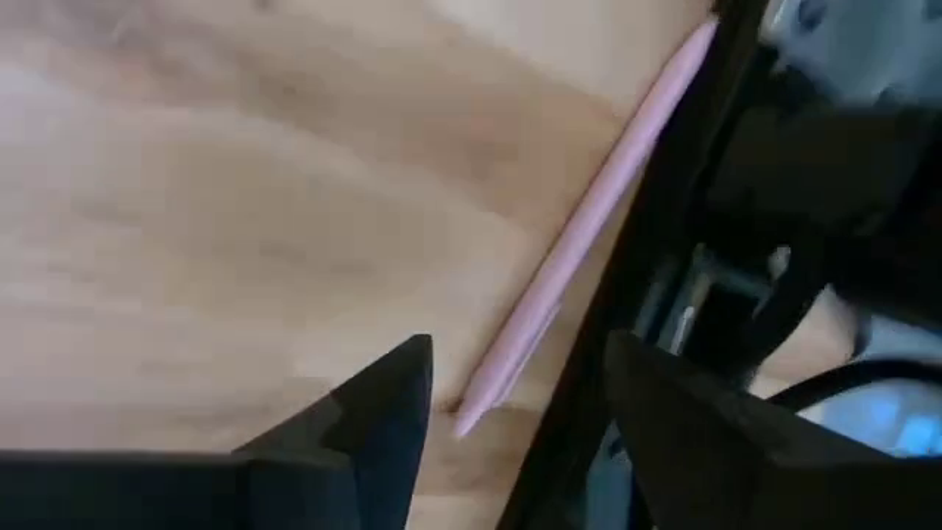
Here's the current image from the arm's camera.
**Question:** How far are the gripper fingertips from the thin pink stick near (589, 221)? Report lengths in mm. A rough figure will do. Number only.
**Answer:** 53

